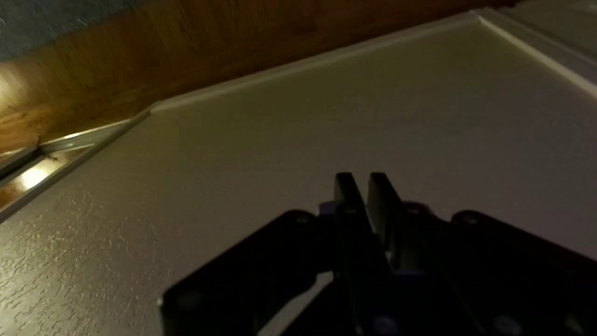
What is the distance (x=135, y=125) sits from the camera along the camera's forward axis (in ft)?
4.432

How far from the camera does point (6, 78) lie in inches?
67.64

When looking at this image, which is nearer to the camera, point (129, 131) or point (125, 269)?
point (125, 269)

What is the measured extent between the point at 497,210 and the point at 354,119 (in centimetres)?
38.5

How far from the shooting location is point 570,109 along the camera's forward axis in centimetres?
49.7

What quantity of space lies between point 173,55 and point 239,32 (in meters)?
0.326

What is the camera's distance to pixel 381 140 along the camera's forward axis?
59.8cm

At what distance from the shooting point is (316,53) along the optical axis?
135.5 centimetres

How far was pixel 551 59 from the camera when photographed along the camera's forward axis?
633 mm

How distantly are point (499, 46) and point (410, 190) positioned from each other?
0.589 metres

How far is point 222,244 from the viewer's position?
1.571 ft

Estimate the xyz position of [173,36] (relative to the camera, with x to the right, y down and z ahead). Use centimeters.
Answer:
(-53.3, -55.9, 143.5)

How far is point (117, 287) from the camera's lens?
47.0 cm

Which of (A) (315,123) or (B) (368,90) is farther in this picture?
(B) (368,90)

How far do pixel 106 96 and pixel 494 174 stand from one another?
5.743ft

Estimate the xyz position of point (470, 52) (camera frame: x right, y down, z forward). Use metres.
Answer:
(0.417, -0.287, 0.843)

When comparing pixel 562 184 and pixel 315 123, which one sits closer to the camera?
pixel 562 184

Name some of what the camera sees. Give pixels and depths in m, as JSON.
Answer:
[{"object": "floor", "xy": [280, 37], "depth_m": 1.351}]
